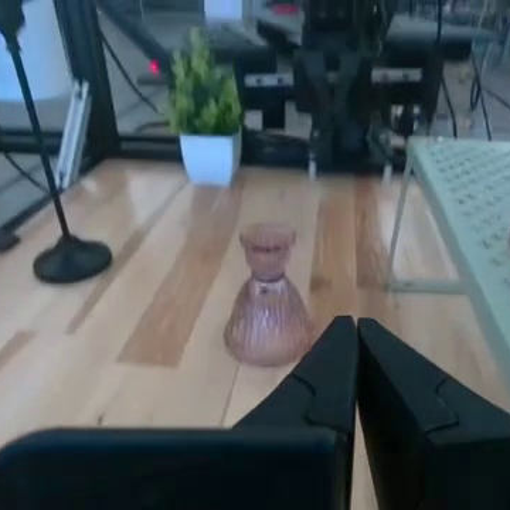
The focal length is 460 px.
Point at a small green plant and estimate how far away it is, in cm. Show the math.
Pixel: (206, 108)
Endpoints: (205, 41), (205, 133)
Apparent span = 133 − 41 = 92 px
Real span ≈ 10.5 cm
Depth = focal length × real span ÷ apparent span = 460 × 10.5 ÷ 92 = 52.5 cm
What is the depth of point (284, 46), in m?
0.427
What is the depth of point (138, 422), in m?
0.286
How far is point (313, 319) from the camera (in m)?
0.379
